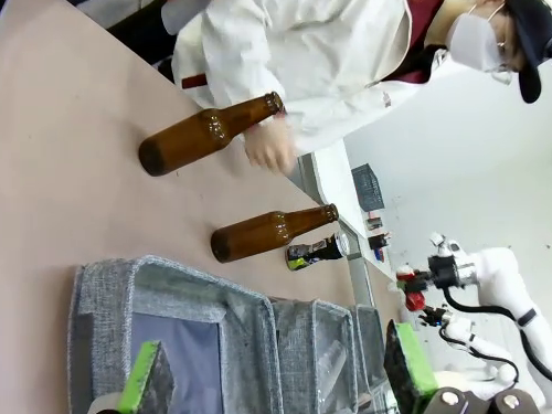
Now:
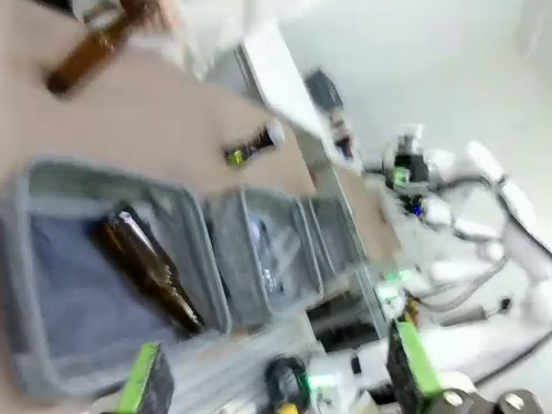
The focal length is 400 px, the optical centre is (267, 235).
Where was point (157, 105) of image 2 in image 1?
[236, 197]
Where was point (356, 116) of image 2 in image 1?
[392, 215]
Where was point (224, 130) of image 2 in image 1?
hidden
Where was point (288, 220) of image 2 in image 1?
[336, 332]
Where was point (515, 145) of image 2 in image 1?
[539, 266]
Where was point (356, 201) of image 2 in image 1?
[381, 306]
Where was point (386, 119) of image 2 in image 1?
[419, 224]
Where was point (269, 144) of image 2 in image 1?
[337, 258]
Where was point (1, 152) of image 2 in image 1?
[89, 229]
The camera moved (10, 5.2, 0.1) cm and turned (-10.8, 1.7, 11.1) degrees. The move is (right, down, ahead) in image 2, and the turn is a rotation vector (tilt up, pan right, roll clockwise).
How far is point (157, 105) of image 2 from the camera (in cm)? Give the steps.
Same point in image 1: (236, 197)
Lens distortion: too large to triangulate
Estimated depth ~ 68.9 cm
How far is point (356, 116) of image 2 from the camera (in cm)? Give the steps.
Same point in image 1: (392, 215)
Lens distortion: too large to triangulate
Estimated depth ~ 379.3 cm
